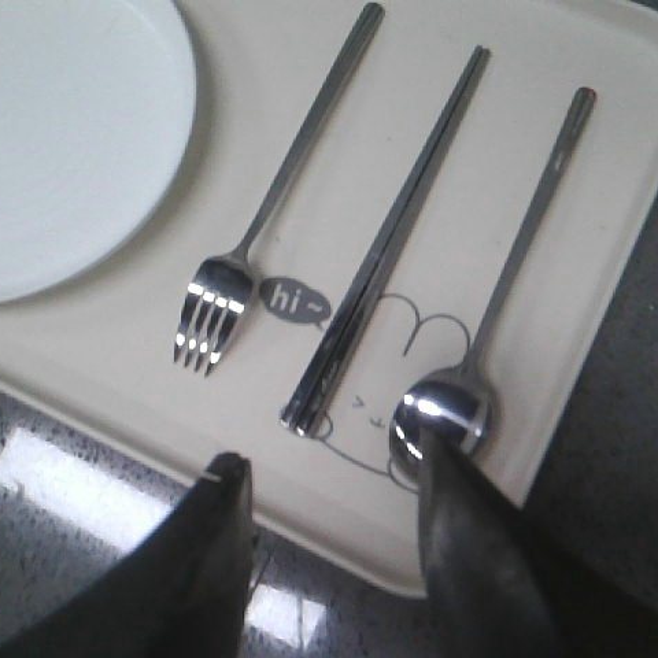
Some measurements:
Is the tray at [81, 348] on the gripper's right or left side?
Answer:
Should be left.
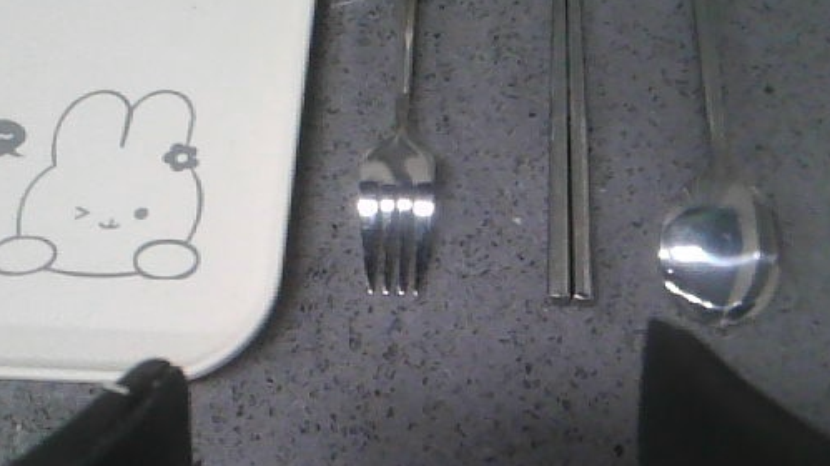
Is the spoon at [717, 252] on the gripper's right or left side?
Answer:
Should be right.
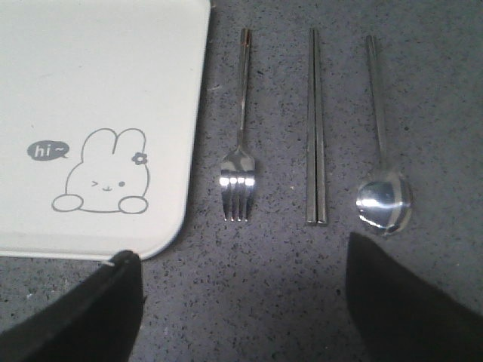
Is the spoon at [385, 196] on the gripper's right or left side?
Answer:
Should be right.
